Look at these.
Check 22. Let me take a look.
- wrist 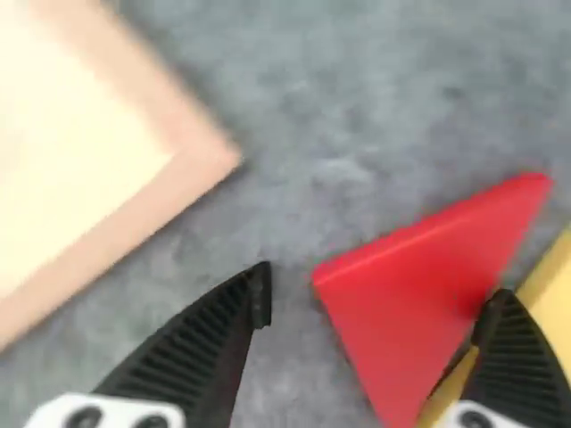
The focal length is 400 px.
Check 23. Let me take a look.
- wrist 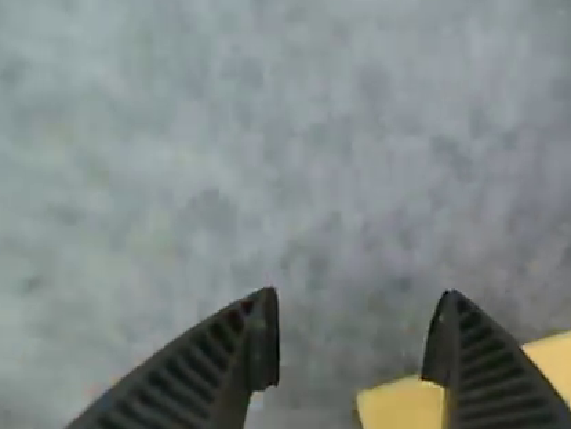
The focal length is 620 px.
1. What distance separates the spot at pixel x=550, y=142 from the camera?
Approximately 15 centimeters
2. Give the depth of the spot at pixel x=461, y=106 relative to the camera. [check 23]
Approximately 15 centimeters
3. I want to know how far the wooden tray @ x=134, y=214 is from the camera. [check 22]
Approximately 10 centimeters
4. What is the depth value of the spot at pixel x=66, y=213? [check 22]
Approximately 11 centimeters
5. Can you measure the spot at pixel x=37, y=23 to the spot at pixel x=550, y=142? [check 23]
Approximately 13 centimeters
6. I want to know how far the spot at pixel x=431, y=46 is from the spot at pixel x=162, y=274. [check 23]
Approximately 9 centimeters
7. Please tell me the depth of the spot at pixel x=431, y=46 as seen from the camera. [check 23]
Approximately 16 centimeters
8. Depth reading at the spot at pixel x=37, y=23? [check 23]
Approximately 16 centimeters
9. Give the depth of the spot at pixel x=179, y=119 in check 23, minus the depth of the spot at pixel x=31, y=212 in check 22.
5 centimeters
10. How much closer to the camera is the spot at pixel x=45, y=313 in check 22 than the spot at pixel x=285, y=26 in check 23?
4 centimeters
